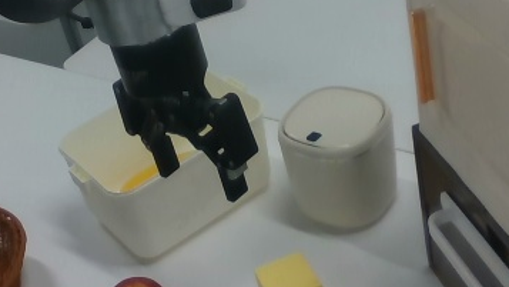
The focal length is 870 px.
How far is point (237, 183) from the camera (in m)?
0.75
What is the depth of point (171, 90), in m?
0.71
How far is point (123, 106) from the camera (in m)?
0.80
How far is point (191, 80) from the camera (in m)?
0.72
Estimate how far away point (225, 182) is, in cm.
74.9
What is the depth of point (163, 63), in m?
0.70
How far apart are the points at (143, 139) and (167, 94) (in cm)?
10.8
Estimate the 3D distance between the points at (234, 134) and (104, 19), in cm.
14.2
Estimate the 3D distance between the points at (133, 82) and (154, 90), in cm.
2.0
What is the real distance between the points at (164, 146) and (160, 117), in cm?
5.7
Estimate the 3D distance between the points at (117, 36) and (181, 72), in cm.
6.2
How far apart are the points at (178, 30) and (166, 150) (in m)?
0.15
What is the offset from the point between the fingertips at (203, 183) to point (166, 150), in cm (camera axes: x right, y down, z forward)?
-3.5, -2.9, 2.0
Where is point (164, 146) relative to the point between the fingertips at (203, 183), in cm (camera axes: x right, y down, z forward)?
-3.7, -3.3, 1.8
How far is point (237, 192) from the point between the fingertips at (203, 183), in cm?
5.6
